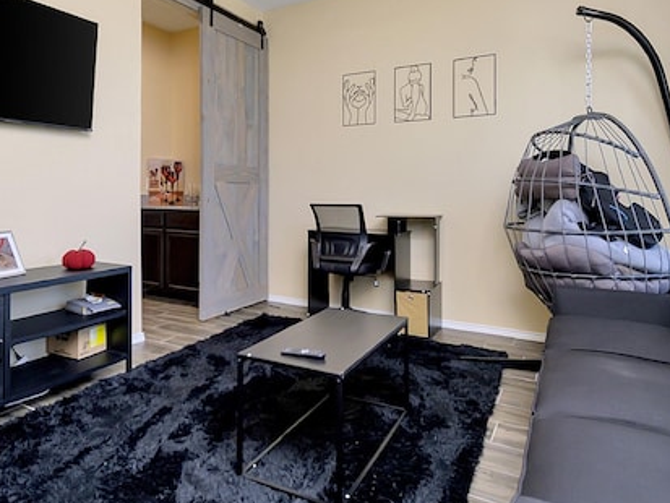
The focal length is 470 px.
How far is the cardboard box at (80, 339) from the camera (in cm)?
294.1
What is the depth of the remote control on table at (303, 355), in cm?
190.1
